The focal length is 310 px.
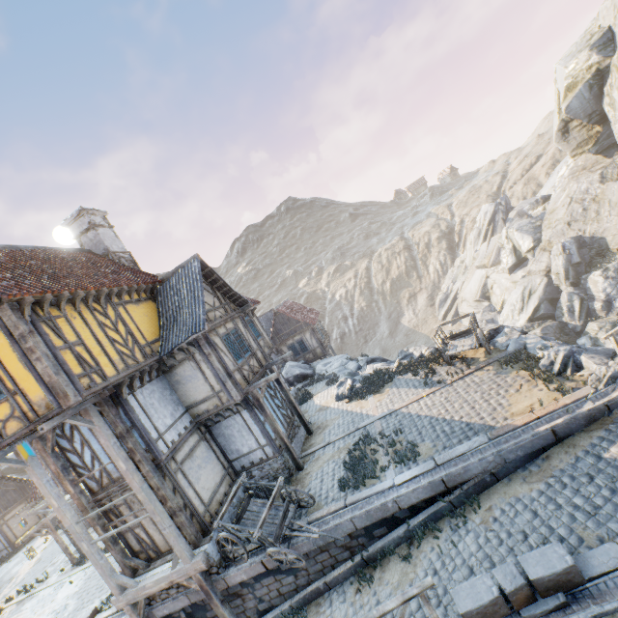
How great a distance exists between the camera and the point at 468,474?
8477mm

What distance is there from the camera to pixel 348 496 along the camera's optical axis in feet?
32.6

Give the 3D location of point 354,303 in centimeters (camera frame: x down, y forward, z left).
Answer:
(-102, 5928, -880)

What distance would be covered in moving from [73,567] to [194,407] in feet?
42.4

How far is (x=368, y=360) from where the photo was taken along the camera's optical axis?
20125mm

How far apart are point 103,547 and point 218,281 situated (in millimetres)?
15605

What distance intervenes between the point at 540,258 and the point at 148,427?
34.8 m

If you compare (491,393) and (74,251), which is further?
(74,251)

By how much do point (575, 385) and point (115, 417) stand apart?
13.9 metres

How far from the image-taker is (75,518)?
32.0 feet

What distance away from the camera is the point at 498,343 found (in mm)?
13367

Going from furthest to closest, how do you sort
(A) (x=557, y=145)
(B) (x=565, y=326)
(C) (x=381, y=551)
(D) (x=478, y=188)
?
(D) (x=478, y=188) > (A) (x=557, y=145) > (B) (x=565, y=326) > (C) (x=381, y=551)

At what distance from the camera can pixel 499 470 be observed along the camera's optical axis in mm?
8430

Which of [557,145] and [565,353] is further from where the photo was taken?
[557,145]

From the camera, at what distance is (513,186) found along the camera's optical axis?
50906 millimetres

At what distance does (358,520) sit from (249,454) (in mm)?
5691

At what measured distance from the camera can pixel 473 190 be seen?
203 feet

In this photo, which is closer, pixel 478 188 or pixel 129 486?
pixel 129 486

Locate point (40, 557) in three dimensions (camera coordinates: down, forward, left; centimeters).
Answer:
(1642, 2041, 1776)

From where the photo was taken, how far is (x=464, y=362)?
43.8 feet

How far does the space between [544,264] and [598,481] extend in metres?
28.4

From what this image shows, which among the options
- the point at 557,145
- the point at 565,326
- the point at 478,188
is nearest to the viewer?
the point at 565,326

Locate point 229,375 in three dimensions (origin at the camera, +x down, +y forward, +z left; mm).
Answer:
(2597, 12133, 3128)
